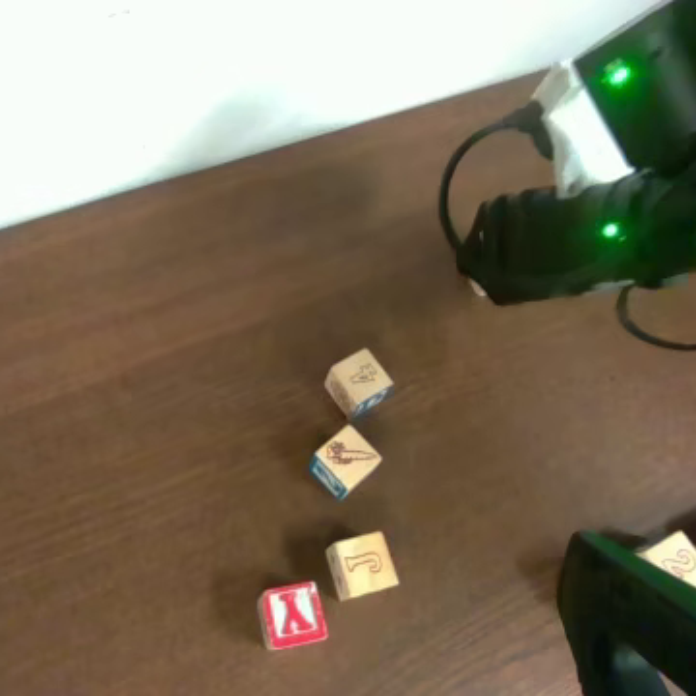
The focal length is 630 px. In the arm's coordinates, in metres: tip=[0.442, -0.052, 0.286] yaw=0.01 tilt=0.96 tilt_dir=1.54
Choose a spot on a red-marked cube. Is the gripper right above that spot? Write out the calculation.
Red-marked cube: pixel (290, 611)
Going straight down, the gripper lands at: (223, 660)
Gap right in the picture ≈ 0.035 m
Gap up in the picture ≈ 0.024 m
Picture right, in the arm's axes = (cos(yaw), sin(yaw)) = (cos(0.01), sin(0.01)) = (1.000, 0.010)
Picture up, in the arm's axes = (-sin(yaw), cos(yaw)) = (-0.010, 1.000)
Move = gap right · picture right + gap up · picture up = 0.035 · (1.000, 0.010) + 0.024 · (-0.010, 1.000) = (0.035, 0.024) m
Target = tip + move = (0.442, -0.052) + (0.035, 0.024) = (0.477, -0.028) m
Length of the move = √(0.035² + 0.024²) = 0.042 m
Lined up (within 0.02 m)? 0.042 ≥ 0.02, so no
